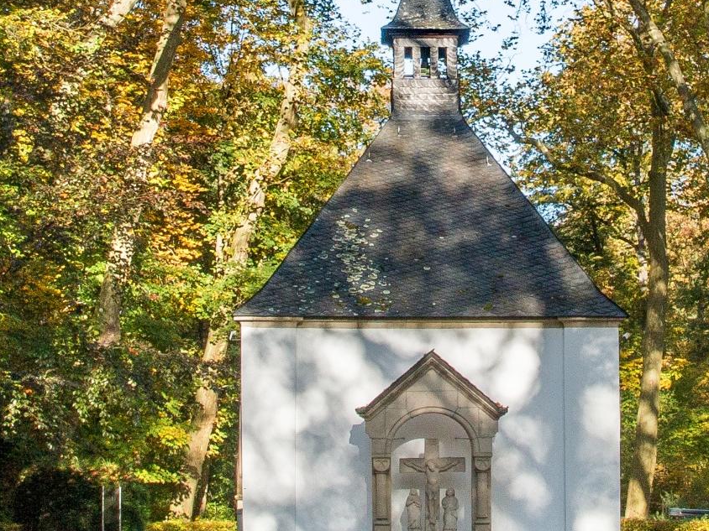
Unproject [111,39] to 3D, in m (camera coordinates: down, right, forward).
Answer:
(-3.83, -4.10, 23.45)

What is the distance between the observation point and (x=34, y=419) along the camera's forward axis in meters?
20.7

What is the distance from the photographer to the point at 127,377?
22480 mm

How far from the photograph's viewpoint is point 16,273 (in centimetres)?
2297

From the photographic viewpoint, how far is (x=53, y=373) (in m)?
21.3

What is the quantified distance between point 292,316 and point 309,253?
159 cm

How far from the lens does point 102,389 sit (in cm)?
2170

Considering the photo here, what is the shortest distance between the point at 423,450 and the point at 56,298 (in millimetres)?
11079

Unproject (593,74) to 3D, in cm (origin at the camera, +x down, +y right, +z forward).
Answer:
(-393, 490, 2802)

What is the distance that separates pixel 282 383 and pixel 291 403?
32cm

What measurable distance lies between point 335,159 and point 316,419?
1255 centimetres

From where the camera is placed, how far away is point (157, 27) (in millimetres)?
30729

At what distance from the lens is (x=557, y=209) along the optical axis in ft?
126

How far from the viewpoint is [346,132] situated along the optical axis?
31.4m

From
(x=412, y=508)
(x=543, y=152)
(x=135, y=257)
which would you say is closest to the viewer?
(x=412, y=508)

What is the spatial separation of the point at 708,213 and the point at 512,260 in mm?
14290

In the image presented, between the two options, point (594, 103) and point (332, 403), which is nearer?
point (332, 403)

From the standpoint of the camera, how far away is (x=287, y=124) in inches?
1181

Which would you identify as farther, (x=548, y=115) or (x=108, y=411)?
(x=548, y=115)

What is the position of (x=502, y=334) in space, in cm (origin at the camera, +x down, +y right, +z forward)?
(104, 224, 2070)

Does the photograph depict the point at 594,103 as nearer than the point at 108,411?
No

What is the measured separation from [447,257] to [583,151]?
8850 mm

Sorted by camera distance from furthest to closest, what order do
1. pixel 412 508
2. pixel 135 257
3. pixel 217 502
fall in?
pixel 217 502, pixel 135 257, pixel 412 508
